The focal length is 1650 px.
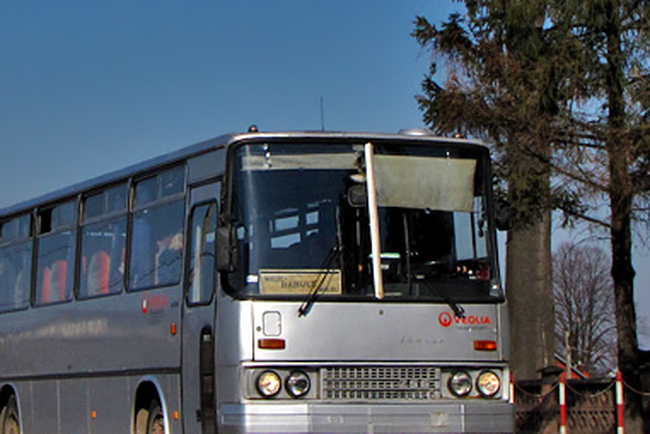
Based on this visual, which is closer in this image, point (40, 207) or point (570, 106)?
point (40, 207)

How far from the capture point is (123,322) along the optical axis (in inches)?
650

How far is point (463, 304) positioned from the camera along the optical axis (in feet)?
47.3

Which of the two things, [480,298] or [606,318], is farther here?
[606,318]

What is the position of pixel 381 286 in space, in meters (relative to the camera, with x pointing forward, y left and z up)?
(14.07, -0.47, -0.58)

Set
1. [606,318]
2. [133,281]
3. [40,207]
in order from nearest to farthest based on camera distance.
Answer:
[133,281] → [40,207] → [606,318]

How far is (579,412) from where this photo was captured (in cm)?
2917

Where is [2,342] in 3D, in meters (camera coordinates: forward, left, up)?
(20.44, 3.99, -1.55)

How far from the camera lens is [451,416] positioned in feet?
47.3

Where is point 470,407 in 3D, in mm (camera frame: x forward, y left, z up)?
(14500, -1254, -1645)

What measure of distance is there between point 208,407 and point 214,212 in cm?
172

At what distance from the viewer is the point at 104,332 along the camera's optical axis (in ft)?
55.7

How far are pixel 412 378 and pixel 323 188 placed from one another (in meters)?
1.78

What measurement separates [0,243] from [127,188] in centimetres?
467

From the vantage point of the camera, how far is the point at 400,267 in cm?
1424

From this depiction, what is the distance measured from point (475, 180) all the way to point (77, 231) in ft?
17.5

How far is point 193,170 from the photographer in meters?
15.2

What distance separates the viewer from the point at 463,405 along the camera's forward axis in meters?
14.5

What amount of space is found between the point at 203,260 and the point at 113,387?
2.63 meters

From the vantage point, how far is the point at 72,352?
17.9 metres

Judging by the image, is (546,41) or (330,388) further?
(546,41)

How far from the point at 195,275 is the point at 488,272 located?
2606 mm

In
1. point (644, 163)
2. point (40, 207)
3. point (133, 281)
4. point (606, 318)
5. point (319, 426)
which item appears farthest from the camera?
point (606, 318)
